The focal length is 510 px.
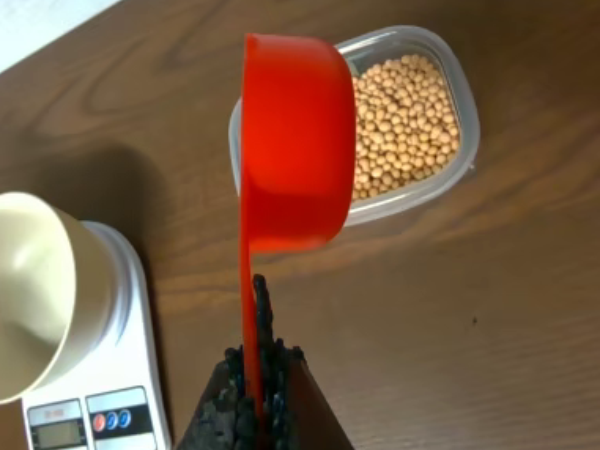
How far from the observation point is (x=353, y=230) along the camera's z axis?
1.303 feet

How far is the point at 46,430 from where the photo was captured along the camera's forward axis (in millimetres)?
449

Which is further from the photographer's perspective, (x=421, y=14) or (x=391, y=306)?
(x=421, y=14)

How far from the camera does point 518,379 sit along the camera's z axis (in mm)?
341

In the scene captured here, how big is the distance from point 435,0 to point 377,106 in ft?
0.396

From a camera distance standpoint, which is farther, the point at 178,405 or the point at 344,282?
the point at 178,405

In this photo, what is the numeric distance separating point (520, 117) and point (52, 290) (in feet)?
1.331

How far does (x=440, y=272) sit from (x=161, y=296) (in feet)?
0.778

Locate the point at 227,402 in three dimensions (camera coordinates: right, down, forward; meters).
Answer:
(-0.012, 0.028, 0.080)

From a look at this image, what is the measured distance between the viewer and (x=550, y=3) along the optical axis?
14.74 inches

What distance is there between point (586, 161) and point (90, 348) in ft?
1.265

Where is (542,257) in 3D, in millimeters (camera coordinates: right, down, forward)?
(156, 21, 349)

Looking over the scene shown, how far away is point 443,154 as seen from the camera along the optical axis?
32.9 cm

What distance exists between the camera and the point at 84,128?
0.522 m

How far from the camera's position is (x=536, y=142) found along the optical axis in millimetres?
362

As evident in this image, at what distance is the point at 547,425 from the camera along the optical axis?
331mm

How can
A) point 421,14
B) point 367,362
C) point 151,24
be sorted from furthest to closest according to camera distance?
point 151,24 → point 421,14 → point 367,362

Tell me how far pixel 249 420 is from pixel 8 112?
24.72 inches

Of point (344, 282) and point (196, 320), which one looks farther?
point (196, 320)

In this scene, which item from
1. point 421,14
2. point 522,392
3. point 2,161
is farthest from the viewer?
point 2,161

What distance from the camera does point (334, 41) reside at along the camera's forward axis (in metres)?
0.431

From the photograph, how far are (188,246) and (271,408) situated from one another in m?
0.385

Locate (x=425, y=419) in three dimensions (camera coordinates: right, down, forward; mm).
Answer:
(83, 130, 356)
